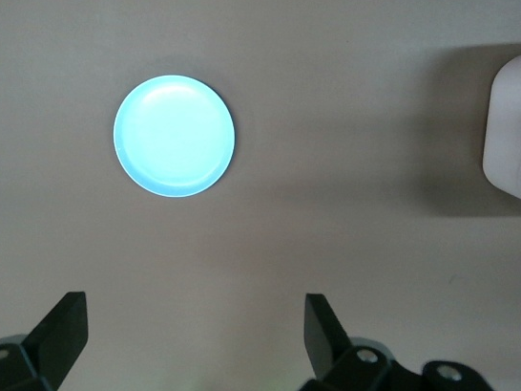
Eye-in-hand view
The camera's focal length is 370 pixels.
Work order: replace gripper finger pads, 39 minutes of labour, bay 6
For this image, determine the depth of the glossy blue plate at (175, 137).
0.573 metres

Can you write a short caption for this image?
A robot gripper faces a bright blue disc on a bare surface.

I'd like to know the width of the glossy blue plate at (175, 137).
0.187 metres

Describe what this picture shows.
A round, pale blue object sits on a plain grey surface, with a whitish rounded object partly in view at the right and two black gripper fingers at the bottom.

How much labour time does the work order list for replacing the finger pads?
The work order lists 39 minutes of labour.

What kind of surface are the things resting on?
A plain, smooth grey surface

